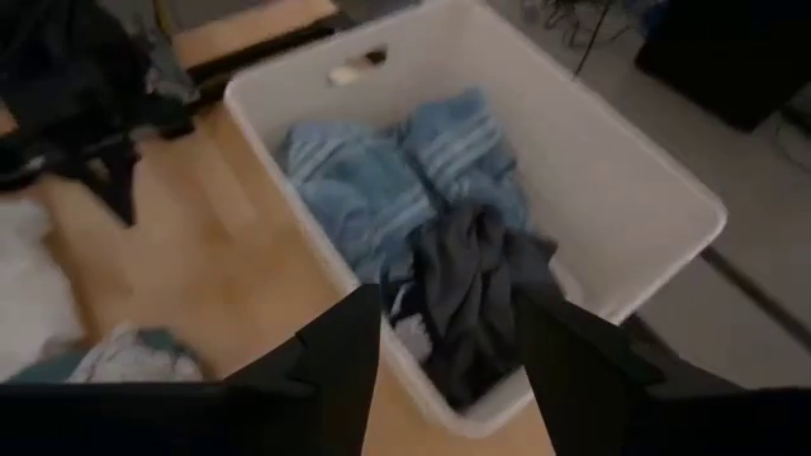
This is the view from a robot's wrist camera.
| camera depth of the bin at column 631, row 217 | 16.3 inches |
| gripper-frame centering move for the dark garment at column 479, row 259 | right 2.2 inches, then down 4.2 inches |
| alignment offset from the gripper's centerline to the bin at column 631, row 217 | right 8.4 inches, then down 3.1 inches |
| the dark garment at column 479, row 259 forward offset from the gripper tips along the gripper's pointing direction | 10.2 inches |
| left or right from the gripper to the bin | right |
